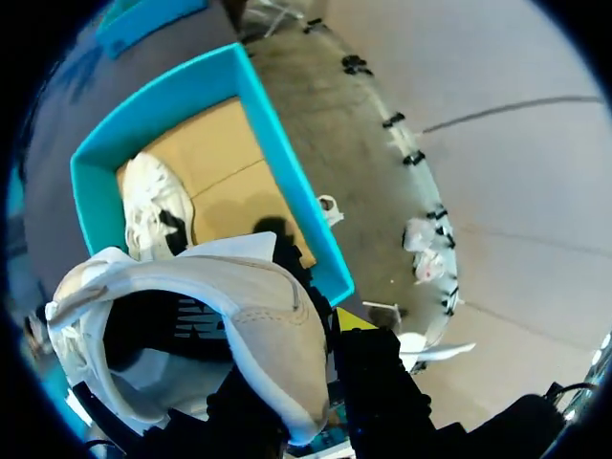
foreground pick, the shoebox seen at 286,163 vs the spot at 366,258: The shoebox seen at 286,163.
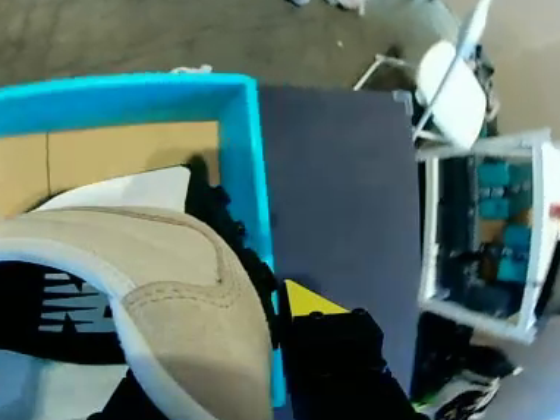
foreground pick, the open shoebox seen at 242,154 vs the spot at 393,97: The open shoebox seen at 242,154.
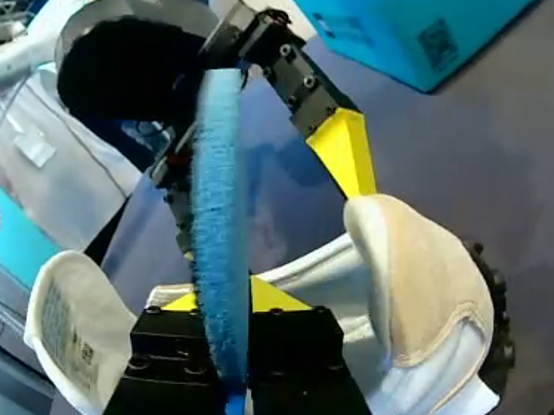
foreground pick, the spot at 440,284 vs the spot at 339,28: The spot at 440,284.
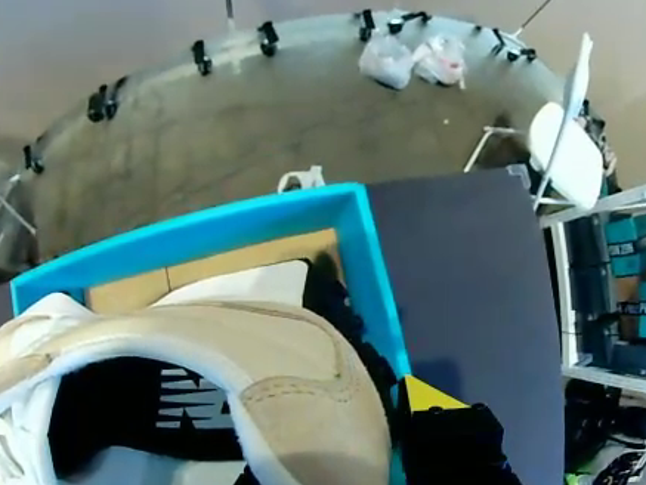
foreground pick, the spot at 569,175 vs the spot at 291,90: The spot at 569,175.
